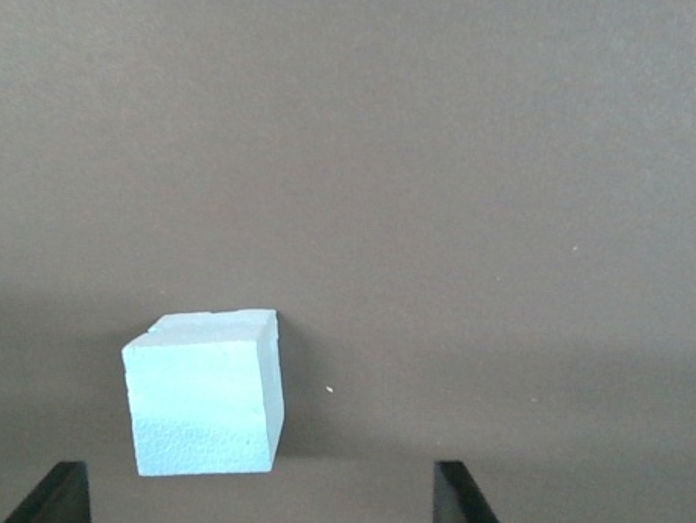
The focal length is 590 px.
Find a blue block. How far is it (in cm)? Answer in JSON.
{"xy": [204, 370], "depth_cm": 24.6}
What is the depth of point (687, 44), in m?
0.273
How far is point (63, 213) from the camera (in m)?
0.302
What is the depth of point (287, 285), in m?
0.301
